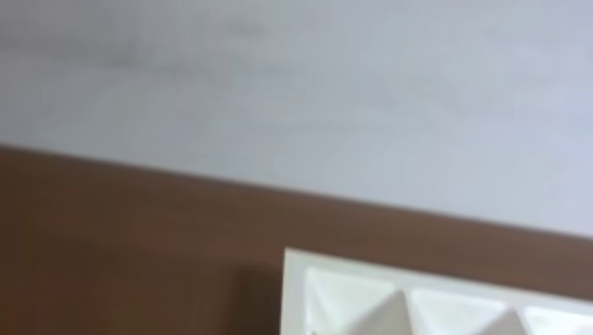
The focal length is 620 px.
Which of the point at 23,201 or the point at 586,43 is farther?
the point at 586,43

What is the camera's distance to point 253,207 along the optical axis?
2.105 feet

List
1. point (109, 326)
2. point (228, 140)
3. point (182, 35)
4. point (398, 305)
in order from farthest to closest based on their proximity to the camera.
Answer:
point (228, 140) > point (182, 35) > point (398, 305) > point (109, 326)

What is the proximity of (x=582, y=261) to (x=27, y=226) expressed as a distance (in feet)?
1.768

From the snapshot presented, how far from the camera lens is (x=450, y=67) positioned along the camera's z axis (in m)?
0.634

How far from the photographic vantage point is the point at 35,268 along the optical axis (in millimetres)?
488

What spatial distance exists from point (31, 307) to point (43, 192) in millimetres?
172

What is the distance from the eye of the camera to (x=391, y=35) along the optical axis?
0.618m

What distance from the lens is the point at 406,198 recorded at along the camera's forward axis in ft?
2.284

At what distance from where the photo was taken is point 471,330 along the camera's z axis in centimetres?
50.3

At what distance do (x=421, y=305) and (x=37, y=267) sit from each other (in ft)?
1.018

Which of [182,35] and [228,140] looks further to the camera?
[228,140]

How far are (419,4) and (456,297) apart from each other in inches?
10.67

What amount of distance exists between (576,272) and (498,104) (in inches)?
6.97

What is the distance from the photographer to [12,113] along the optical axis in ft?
2.108

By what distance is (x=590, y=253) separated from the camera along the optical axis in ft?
2.254

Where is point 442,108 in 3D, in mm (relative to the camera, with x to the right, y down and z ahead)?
(139, -57, 651)

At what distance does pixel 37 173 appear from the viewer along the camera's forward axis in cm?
61.7

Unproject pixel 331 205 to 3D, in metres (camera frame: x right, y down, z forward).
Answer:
(0.034, 0.041, 0.675)

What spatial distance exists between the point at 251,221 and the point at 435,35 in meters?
0.245

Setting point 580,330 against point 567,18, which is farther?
point 567,18

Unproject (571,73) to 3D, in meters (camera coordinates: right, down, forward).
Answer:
(0.249, -0.086, 0.639)

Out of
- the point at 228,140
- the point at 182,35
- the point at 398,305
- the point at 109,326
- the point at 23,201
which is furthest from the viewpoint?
the point at 228,140
